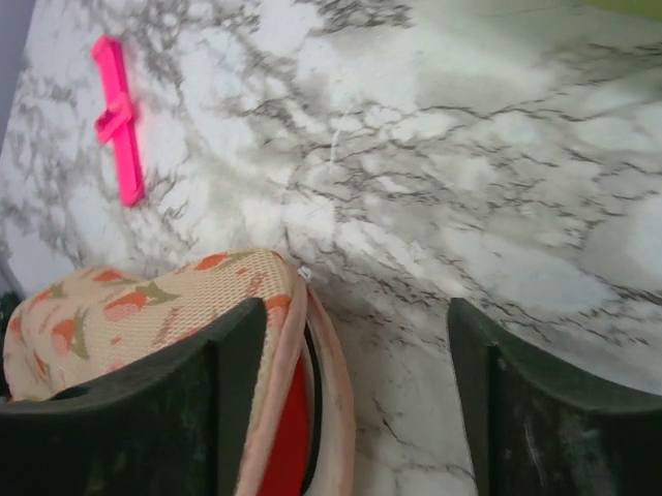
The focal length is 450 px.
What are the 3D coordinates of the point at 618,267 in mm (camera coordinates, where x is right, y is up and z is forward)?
(110, -7, 161)

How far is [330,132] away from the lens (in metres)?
0.258

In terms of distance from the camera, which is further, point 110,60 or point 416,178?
point 110,60

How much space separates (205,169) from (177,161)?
1.49 inches

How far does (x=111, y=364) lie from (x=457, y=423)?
0.549 ft

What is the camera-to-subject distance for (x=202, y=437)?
0.096 m

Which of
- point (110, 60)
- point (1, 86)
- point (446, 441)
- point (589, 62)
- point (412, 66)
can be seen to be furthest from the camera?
point (1, 86)

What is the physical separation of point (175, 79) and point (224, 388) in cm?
32.0

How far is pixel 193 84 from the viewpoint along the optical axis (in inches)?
13.70

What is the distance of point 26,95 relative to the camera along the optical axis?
575 mm

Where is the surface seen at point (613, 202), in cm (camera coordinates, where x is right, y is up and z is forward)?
(10.9, 1.8, 16.3)

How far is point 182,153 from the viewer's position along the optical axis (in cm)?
35.2

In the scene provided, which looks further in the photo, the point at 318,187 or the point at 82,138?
the point at 82,138

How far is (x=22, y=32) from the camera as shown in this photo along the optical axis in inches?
23.88

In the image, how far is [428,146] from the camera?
21.7 cm

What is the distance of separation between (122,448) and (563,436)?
62mm

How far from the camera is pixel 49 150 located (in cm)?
52.1
